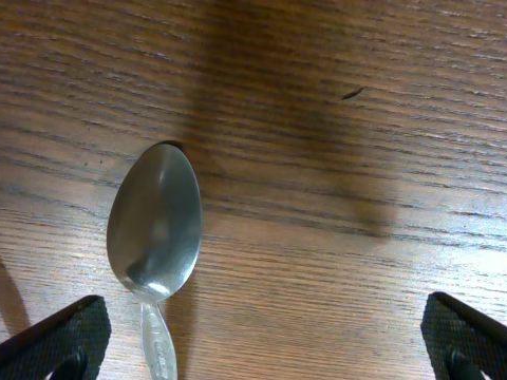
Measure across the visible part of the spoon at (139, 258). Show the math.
Physical size: about 2.5 cm
Endpoints: (108, 254), (194, 266)
Apparent size = sqrt((194 - 108)^2 + (266 - 254)^2) = 87 px
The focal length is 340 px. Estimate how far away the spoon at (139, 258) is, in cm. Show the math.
Distance = focal length * physical size / apparent size = 340 * 2.5 / 87 = 9.8 cm
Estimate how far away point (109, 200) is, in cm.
10.3
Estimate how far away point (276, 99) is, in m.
0.088
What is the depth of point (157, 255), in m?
0.098
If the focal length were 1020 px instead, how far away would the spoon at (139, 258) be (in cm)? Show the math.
Distance = focal length * physical size / apparent size = 1020 * 2.5 / 87 = 29.3 cm
